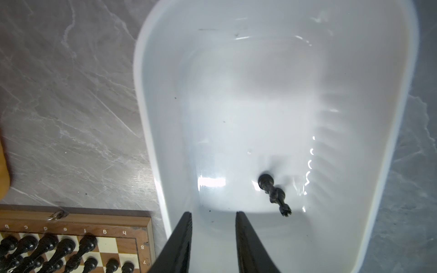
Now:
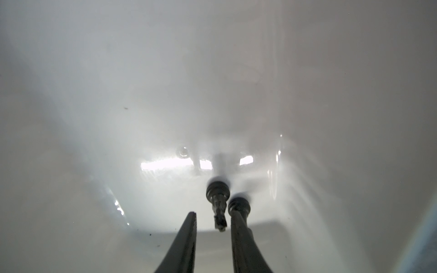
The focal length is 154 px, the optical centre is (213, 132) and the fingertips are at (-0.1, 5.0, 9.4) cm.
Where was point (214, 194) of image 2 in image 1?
[264, 182]
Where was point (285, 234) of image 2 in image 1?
[307, 219]
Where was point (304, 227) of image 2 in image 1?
[323, 213]
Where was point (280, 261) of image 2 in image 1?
[303, 238]
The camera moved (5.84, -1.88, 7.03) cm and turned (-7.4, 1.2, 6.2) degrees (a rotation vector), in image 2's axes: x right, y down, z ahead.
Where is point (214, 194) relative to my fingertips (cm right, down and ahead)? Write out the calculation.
In image 1: (264, 182)
Lens distortion: small
Corrected for the turn = (264, 182) rotated by (7.4, -1.2, -6.2) degrees = (263, 155)
Disparity in x = 263 - 214 = 49 px
Pixels from centre = 263 - 213 = 50 px
Depth = (focal length × move right - pixels from centre × move ahead) / disparity = (154 × 5.84 - 50 × 7.03) / 49 = (899.36 - 351.5) / 49 = 547.86 / 49 = 11.2 cm
Right of the camera ≈ 0.0 cm
Down from the camera ≈ 4.2 cm
Offset = (right, down, depth) - fingertips = (0.0, 4.2, 11.2) - (-0.1, 5.0, 9.4) = (0.1, -0.8, 1.8) cm
Would closing now pinch that exact spot? no
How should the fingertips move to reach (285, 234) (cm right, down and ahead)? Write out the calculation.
In image 1: (307, 219)
Lens distortion: small
Corrected for the turn = (307, 219) rotated by (7.4, -1.2, -6.2) degrees = (305, 184)
Disparity in y = 184 - 234 = -50 px
Pixels from centre = 184 - 132 = 52 px
Depth = (focal length × move down - pixels from centre × move ahead) / disparity = (154 × (-1.88) - 52 × 7.03) / (-50) = (-289.52 - 365.56) / (-50) = -655.08 / (-50) = 13.1 cm
Right of the camera ≈ 6.2 cm
Down from the camera ≈ 8.2 cm
Offset = (right, down, depth) - fingertips = (6.2, 8.2, 13.1) - (-0.1, 5.0, 9.4) = (6.3, 3.2, 3.7) cm
Would closing now pinch that exact spot? no
